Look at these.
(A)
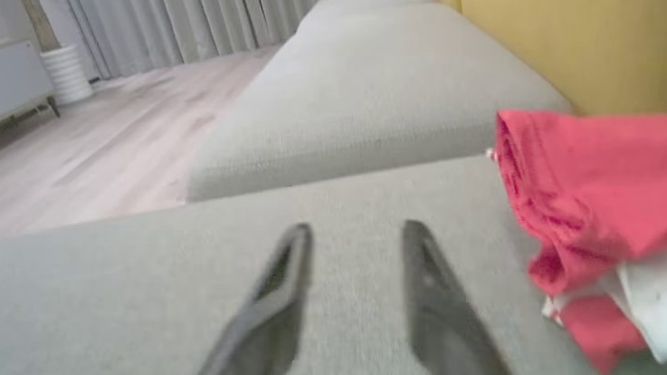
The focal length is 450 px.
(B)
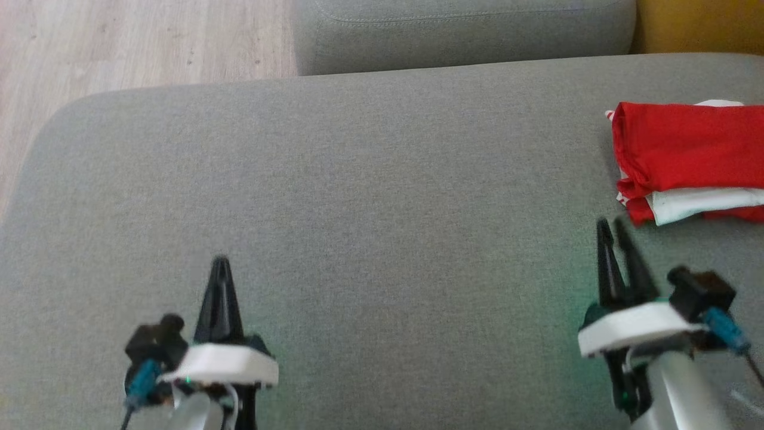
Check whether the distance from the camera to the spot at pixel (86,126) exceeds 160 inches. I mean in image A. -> no
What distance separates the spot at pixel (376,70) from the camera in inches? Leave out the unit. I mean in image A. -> 29.3
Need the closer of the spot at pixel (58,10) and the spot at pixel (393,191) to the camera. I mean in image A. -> spot at pixel (393,191)
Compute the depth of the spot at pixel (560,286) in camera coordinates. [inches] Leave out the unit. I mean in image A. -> 7.3
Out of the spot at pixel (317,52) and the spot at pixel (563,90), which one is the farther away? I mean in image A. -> spot at pixel (317,52)
